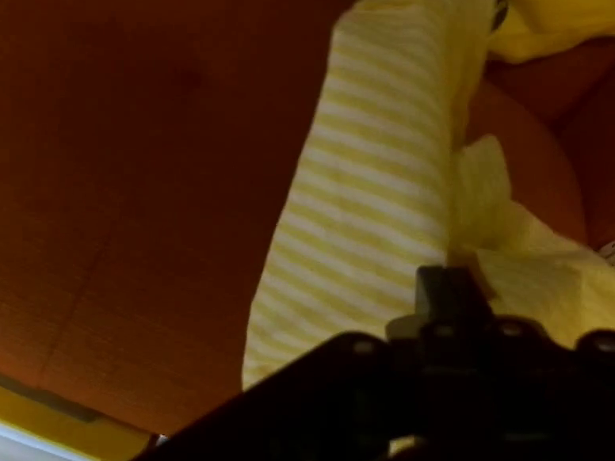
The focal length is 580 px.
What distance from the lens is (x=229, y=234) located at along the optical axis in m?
0.378

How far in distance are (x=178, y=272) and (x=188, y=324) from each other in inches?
1.28

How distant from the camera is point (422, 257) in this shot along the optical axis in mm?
173

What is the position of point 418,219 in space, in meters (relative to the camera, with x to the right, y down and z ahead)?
(0.034, -0.003, 0.174)

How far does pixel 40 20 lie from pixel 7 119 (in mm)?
78

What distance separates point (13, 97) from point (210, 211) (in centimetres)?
13.5

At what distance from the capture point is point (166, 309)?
0.362m

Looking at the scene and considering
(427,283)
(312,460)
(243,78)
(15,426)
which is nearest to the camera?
(312,460)

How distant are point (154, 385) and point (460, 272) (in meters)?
0.263

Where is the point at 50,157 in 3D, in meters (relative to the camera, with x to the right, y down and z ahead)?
(-0.154, -0.044, 0.360)

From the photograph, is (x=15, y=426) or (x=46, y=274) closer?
(x=46, y=274)

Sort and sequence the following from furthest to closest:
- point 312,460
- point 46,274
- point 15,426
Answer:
point 15,426 > point 46,274 > point 312,460

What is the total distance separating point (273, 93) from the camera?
444mm

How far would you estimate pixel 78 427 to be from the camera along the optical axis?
1.286ft

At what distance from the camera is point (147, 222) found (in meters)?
0.366

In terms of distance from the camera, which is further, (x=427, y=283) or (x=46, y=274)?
(x=46, y=274)

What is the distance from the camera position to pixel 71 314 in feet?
1.157

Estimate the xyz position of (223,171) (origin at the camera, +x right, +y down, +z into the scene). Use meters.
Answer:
(-0.056, -0.040, 0.394)

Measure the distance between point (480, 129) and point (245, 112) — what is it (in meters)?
0.239

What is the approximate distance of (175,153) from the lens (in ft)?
1.273

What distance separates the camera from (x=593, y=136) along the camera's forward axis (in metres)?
0.598

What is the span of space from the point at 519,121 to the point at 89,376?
45.7cm

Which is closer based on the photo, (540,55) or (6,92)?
(6,92)
